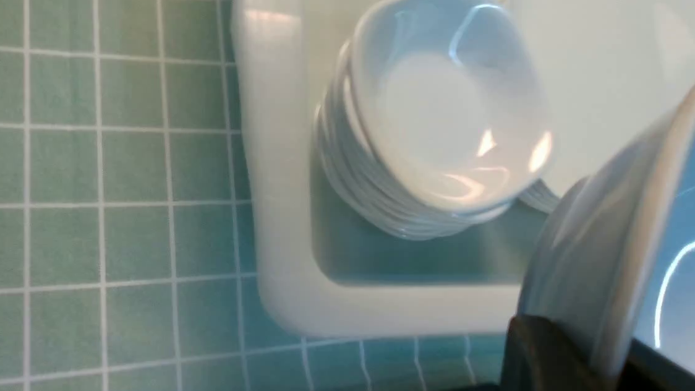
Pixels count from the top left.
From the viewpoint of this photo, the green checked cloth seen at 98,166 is 342 mm away.
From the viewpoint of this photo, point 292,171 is 236 mm away.
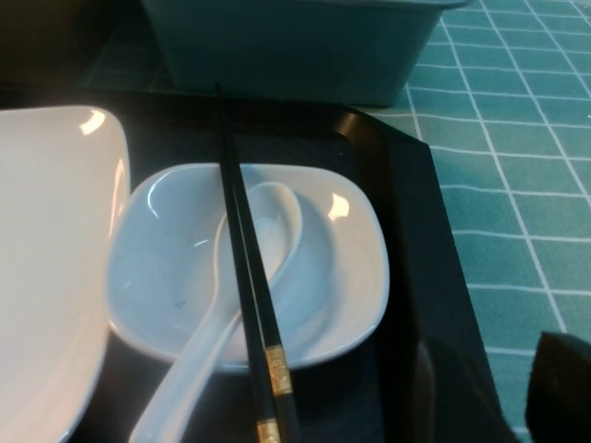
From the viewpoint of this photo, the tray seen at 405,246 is 264 mm away.
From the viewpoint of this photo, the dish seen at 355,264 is 245 mm away.
